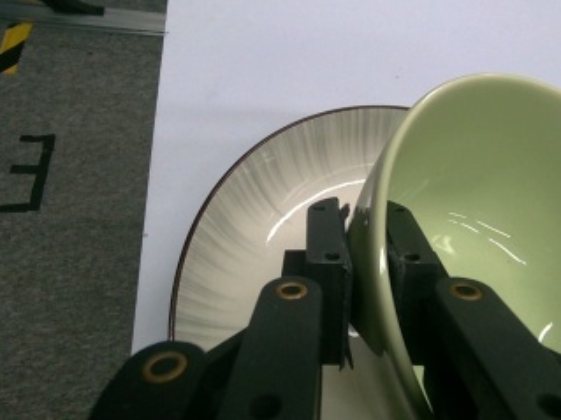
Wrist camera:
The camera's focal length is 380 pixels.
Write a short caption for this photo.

Gripper holding a green bowl

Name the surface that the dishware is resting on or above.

It is a plain white surface, with grey carpet visible to the left.

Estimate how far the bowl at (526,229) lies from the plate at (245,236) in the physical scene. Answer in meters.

about 0.106 m

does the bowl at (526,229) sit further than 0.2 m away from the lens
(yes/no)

no

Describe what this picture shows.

A black gripper holds the rim of a light green bowl over a pale plate with a dark rim, which rests on a white surface.

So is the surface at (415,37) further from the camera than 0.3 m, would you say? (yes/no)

no

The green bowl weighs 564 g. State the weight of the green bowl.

564 g

